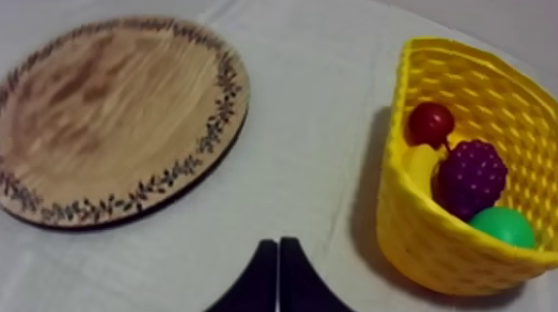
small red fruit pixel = (430,124)
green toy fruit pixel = (504,226)
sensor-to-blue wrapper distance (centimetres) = Not in frame.
